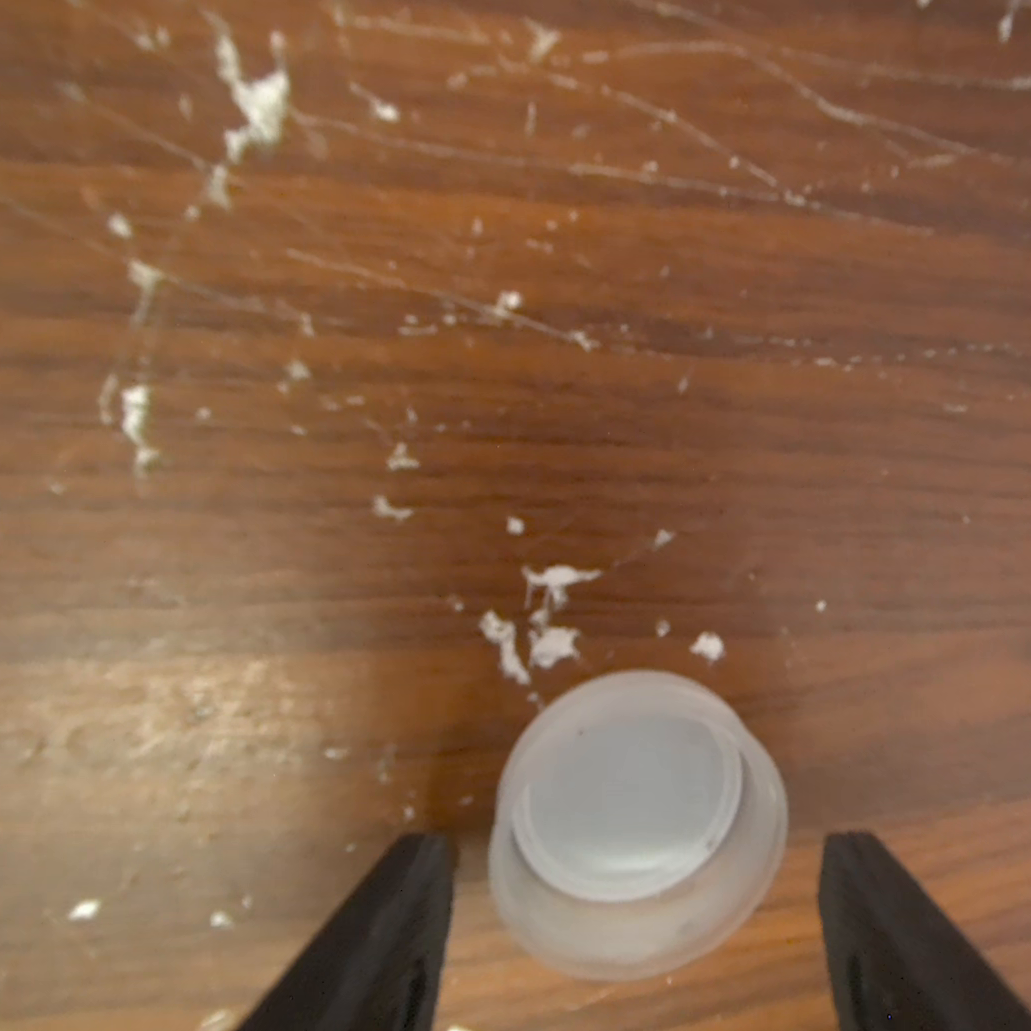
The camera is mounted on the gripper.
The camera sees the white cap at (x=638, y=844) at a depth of 10.7 centimetres.
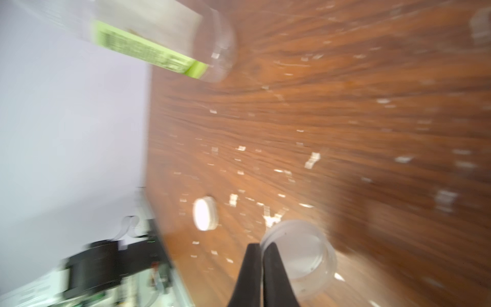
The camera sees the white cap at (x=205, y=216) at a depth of 22.3 centimetres.
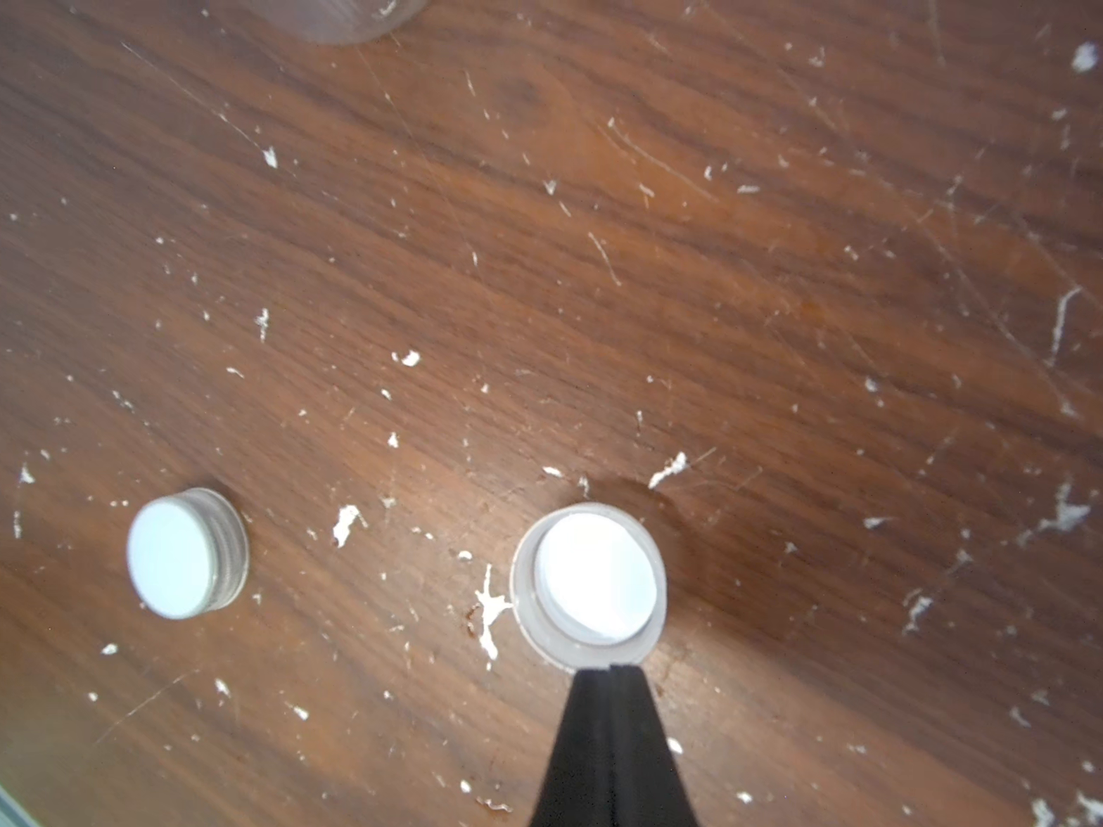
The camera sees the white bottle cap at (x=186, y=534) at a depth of 15.9 centimetres.
